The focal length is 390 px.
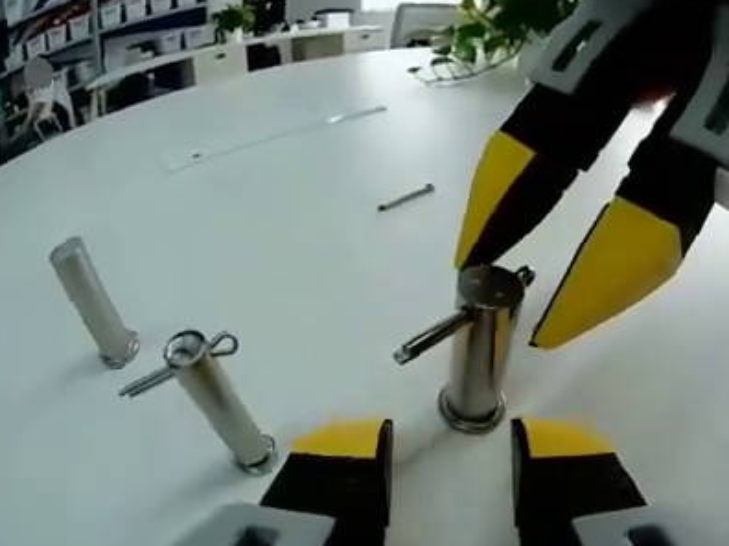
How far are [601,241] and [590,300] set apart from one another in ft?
0.051

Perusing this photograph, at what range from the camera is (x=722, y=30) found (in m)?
0.059

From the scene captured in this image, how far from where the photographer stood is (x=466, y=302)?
0.337ft

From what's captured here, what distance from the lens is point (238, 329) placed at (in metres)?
0.189

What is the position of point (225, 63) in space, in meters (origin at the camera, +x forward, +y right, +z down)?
(2.429, -1.090, -1.480)

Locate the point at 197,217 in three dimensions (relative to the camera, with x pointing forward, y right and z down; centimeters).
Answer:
(28.3, -13.2, -4.0)

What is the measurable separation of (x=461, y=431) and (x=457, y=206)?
17.5cm

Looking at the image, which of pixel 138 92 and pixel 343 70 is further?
pixel 138 92

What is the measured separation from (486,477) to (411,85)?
2.114 ft

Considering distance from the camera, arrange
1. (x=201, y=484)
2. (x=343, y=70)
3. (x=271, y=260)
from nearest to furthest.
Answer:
(x=201, y=484) < (x=271, y=260) < (x=343, y=70)

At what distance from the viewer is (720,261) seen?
196 mm

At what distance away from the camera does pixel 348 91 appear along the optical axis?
60.1 centimetres

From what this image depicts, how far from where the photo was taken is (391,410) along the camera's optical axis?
14.8cm

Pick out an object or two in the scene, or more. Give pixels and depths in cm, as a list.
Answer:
- loose cotter pin (405, 195): 28.2 cm

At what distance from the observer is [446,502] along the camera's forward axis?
11.5 centimetres

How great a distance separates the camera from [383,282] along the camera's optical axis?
21.1 centimetres

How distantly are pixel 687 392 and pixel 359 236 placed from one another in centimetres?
20.8

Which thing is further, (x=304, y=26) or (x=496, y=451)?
(x=304, y=26)
